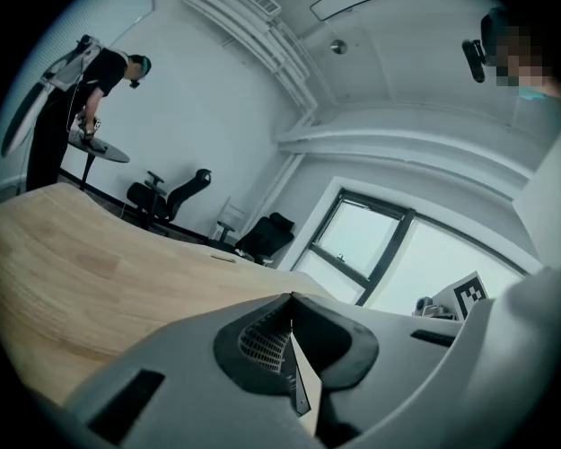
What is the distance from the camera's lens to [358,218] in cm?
153.6

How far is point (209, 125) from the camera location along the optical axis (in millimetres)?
1497

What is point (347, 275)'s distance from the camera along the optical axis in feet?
4.428

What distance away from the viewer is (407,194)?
37.74 inches

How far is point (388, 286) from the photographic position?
106.7cm

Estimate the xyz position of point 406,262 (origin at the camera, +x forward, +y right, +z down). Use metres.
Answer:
(1.025, 1.251, 0.380)

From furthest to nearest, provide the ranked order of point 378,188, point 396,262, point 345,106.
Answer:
point 345,106, point 378,188, point 396,262

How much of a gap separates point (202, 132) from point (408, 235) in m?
2.742

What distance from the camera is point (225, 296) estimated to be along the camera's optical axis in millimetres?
343

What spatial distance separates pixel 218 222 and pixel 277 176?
1180 millimetres

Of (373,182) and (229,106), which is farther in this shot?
(229,106)

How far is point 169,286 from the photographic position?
252 mm

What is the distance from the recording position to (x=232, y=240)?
1.981 m

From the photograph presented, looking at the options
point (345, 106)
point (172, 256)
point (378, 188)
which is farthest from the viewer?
point (345, 106)

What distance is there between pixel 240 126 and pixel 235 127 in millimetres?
73

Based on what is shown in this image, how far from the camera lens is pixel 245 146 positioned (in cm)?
190.8

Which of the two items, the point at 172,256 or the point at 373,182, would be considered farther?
the point at 373,182

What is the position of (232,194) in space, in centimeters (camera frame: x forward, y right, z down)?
(208.1, -77.4, -48.1)

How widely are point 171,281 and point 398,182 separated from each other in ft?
5.611

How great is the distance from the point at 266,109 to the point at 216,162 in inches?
46.78

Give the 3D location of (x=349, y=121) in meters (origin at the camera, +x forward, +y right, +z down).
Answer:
(1.594, 1.009, -1.534)

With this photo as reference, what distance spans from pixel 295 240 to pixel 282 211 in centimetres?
57.1

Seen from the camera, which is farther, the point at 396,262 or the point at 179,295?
the point at 396,262
